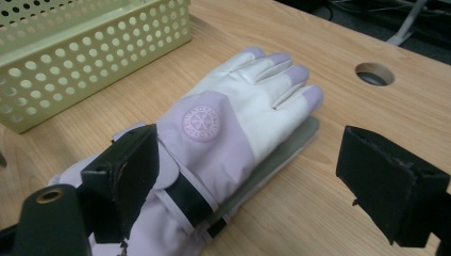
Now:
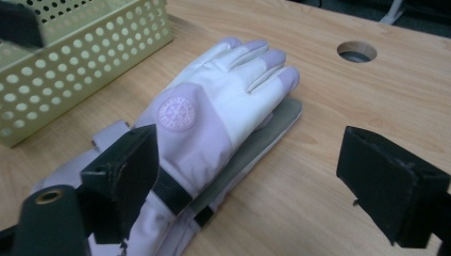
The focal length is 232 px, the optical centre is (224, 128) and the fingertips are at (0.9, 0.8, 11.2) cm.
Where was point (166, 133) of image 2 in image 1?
[190, 142]
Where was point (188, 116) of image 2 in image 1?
[213, 127]
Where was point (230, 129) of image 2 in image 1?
[254, 145]
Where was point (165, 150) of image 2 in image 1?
[188, 160]
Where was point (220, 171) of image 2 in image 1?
[240, 186]
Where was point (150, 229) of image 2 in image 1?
[170, 241]
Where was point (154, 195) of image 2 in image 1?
[176, 206]
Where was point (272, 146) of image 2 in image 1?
[288, 162]
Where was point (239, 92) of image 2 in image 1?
[265, 107]
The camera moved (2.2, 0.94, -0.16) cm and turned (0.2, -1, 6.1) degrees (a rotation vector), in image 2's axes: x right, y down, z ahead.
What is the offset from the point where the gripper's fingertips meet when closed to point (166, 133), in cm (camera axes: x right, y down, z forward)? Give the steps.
Same point in image 1: (190, 142)
Lens distortion: small
With the camera's turn undone = (190, 142) rotated by (-0.2, 1, -6.1) degrees = (196, 146)
Parallax in x = 196 - 166 = 30 px
Pixels from centre = 196 - 224 = -28 px
Depth = (focal length × move right - pixels from centre × move ahead) / parallax = (232 × 2.2 - (-28) × (-0.16)) / 30 = (510.4 - 4.48) / 30 = 505.92 / 30 = 16.9 cm
Right of the camera = (x - centre x) × depth / focal length = (166 - 224) × 16.9 / 232 = -4.2 cm
Down from the camera = (y - centre y) × depth / focal length = (133 - 128) × 16.9 / 232 = 0.4 cm
From the fingertips = (right, down, depth) - fingertips = (-4.2, 0.4, 16.9) - (0.9, 0.8, 11.2) = (-5.1, -0.4, 5.7) cm
If I closed now, would that point be between the fingertips? no
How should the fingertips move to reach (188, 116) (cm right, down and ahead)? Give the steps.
Same point in image 1: (213, 127)
Lens distortion: small
With the camera's turn undone = (213, 127) rotated by (-0.2, 1, -6.1) degrees = (217, 129)
Parallax in x = 217 - 188 = 29 px
Pixels from centre = 217 - 224 = -7 px
Depth = (focal length × move right - pixels from centre × move ahead) / parallax = (232 × 2.2 - (-7) × (-0.16)) / 29 = (510.4 - 1.12) / 29 = 509.28 / 29 = 17.6 cm
Right of the camera = (x - centre x) × depth / focal length = (188 - 224) × 17.6 / 232 = -2.7 cm
Down from the camera = (y - centre y) × depth / focal length = (116 - 128) × 17.6 / 232 = -0.9 cm
From the fingertips = (right, down, depth) - fingertips = (-2.7, -0.9, 17.6) - (0.9, 0.8, 11.2) = (-3.6, -1.7, 6.4) cm
If I closed now, would that point be between the fingertips? no
